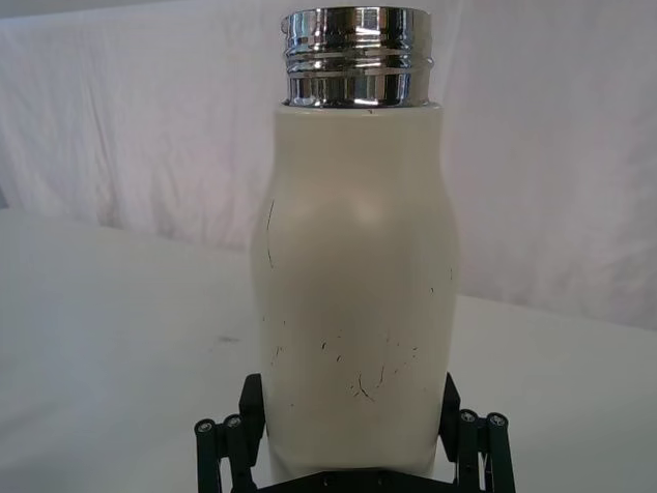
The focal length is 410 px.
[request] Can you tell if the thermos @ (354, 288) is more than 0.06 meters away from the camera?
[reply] yes
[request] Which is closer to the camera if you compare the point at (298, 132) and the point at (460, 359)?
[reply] point at (298, 132)
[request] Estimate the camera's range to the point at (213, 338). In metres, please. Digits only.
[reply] 0.362
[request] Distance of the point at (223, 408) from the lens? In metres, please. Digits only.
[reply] 0.282
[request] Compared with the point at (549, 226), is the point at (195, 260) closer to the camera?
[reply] no
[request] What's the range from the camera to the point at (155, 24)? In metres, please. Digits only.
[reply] 0.539
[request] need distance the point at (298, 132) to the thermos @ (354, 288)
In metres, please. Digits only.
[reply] 0.045
